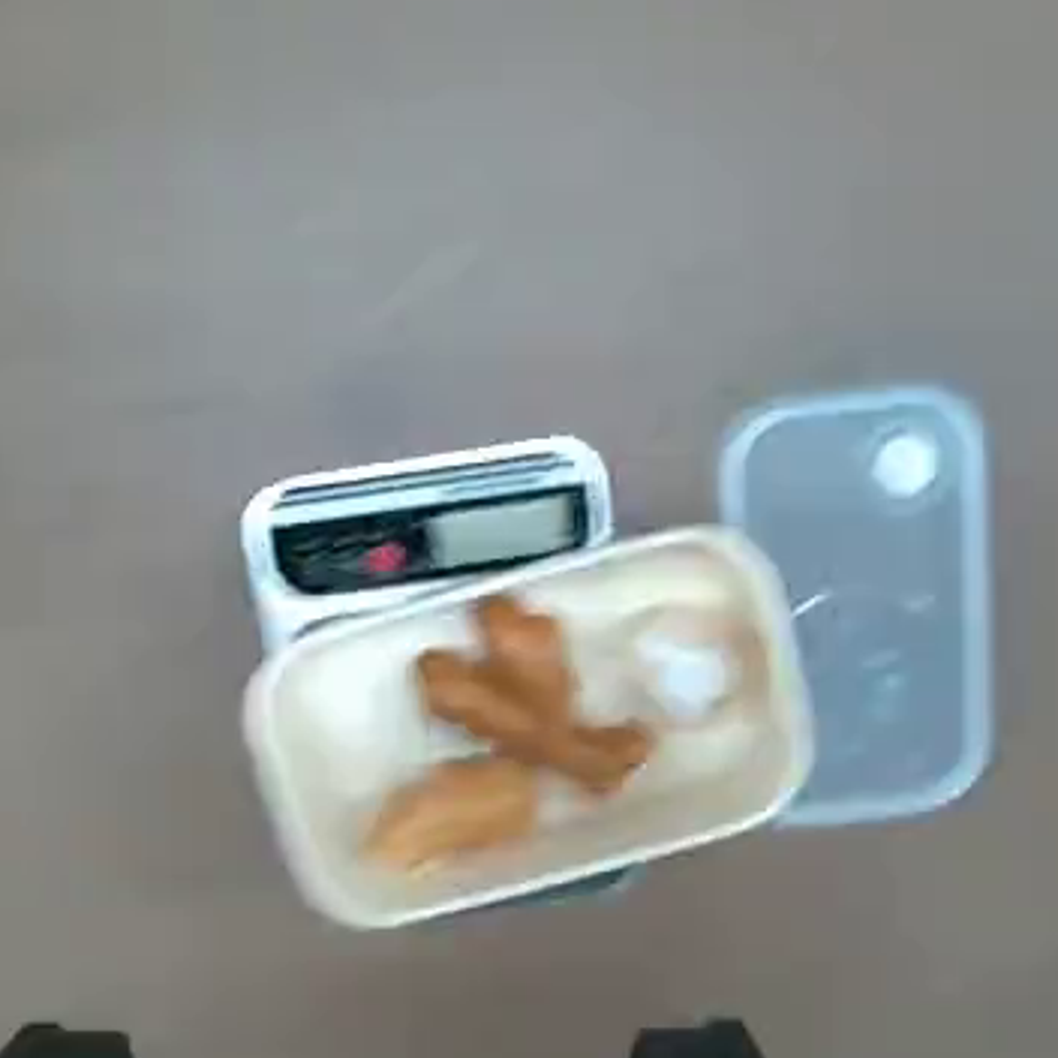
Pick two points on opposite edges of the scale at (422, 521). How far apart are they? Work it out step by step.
True span ≈ 15.5 cm
Edges: (247, 575), (598, 462)
Span in pixels = √((598 − 247)² + (575 − 462)²) = 369 px
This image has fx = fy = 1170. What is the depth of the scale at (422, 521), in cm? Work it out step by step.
Depth = focal length × true span / span in pixels = 1170 × 15.5 / 369 = 49.1 cm
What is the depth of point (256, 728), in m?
0.427
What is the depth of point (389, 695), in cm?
47.7
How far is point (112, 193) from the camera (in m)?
0.472
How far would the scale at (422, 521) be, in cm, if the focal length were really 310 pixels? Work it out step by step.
Depth = focal length × true span / span in pixels = 310 × 15.5 / 369 = 13.0 cm
